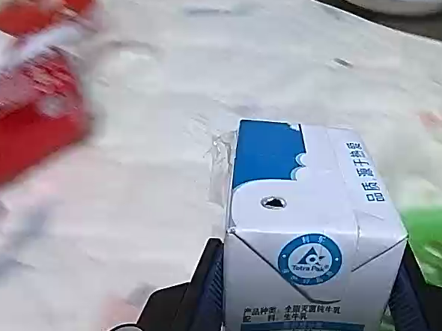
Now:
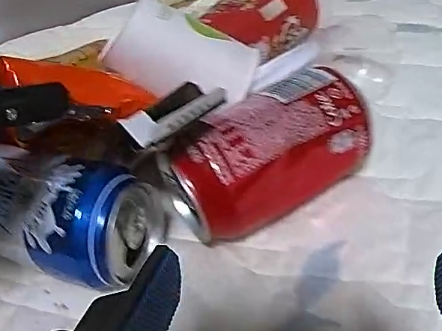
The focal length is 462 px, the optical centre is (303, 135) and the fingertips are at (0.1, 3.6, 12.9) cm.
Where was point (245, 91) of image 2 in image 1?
out of view
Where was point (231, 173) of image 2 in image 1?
out of view
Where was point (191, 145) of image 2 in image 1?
out of view
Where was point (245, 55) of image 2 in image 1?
out of view
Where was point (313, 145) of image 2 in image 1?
[29, 112]
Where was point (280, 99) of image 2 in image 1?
[7, 74]
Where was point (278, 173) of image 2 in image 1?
out of view
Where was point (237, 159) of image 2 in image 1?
out of view
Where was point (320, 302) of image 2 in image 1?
[25, 252]
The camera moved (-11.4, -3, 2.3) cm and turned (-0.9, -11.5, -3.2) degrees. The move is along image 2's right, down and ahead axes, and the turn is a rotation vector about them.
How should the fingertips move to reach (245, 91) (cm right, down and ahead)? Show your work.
Match in image 1: out of view, so can't triangulate
Estimated depth ~ 27.3 cm
Right of the camera = (x - centre x) * depth / focal length = (245 - 303) * 27.3 / 462 = -3.4 cm
Down from the camera = (y - centre y) * depth / focal length = (91 - 135) * 27.3 / 462 = -2.6 cm
From the fingertips = (right, down, depth) - fingertips = (-3.4, -2.6, 27.3) - (0.1, 3.6, 12.9) = (-3.5, -6.2, 14.4) cm
If I closed now, would that point be between the fingertips? no
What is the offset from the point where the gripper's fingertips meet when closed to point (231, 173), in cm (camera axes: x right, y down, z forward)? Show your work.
Match in image 1: out of view, so can't triangulate
Estimated depth ~ 21.4 cm
Right of the camera = (x - centre x) * depth / focal length = (231 - 303) * 21.4 / 462 = -3.3 cm
Down from the camera = (y - centre y) * depth / focal length = (173 - 135) * 21.4 / 462 = 1.8 cm
From the fingertips = (right, down, depth) - fingertips = (-3.3, 1.8, 21.4) - (0.1, 3.6, 12.9) = (-3.4, -1.8, 8.5) cm
If I closed now, would that point be between the fingertips? no
